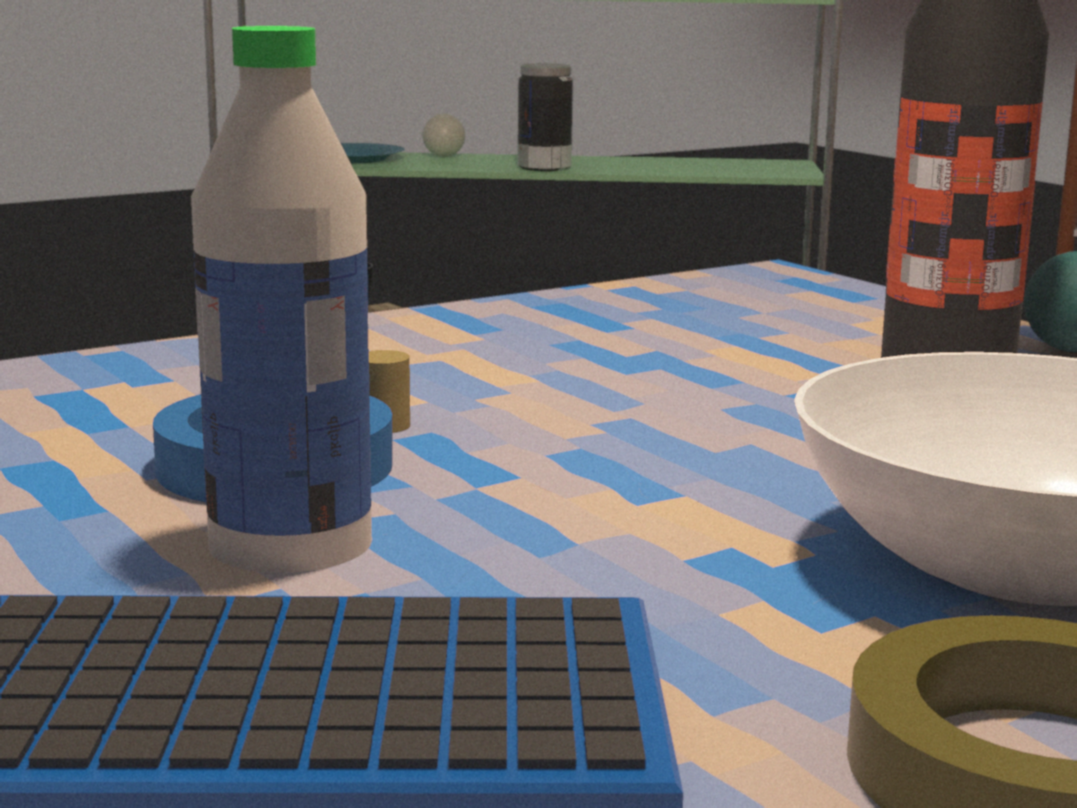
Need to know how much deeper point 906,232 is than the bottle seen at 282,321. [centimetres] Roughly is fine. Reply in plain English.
Just about 30 cm.
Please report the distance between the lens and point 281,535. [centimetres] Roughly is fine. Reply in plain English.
Its depth is about 60 cm.
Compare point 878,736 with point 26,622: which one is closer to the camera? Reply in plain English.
The nearer one is point 878,736.
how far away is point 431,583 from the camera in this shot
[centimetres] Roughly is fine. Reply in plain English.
Its depth is about 60 cm.
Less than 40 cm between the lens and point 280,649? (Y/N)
N
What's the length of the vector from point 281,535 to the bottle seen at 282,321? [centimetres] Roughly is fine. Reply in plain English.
8 cm or so.
